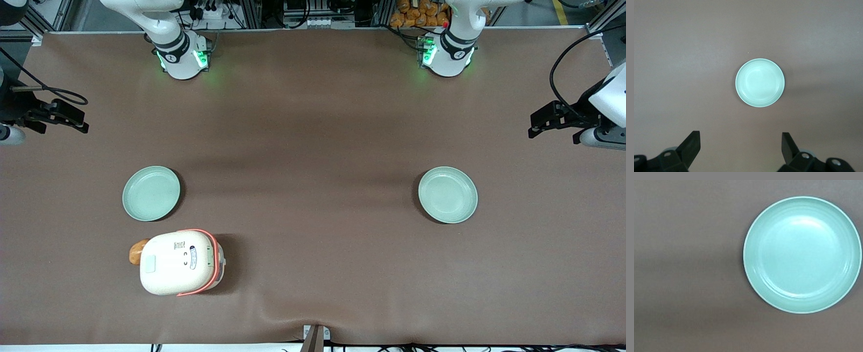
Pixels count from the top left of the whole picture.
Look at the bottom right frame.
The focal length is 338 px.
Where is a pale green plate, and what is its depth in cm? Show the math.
Location: (802, 254)
Edges: (742, 254), (862, 254)
Size in the image = 862 - 742 = 120 px
Physical size ~ 20.1 cm
Depth = focal length * physical size / size in the image = 338 * 20.1 / 120 = 56.6 cm
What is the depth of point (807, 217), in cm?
56.3
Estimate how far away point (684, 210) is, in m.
0.571
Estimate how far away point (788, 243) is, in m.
0.571
